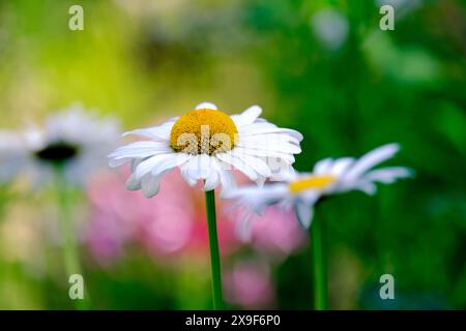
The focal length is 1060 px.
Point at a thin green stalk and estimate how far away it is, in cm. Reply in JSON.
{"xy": [68, 237], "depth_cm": 45.6}
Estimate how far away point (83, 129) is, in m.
0.56
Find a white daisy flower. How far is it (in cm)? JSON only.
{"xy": [210, 150], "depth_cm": 35.5}
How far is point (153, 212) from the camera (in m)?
0.68
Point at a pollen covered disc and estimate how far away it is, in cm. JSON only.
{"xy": [203, 132], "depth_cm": 35.6}
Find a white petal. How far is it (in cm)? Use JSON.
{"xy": [268, 130], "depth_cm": 36.8}
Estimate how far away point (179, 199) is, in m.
0.68
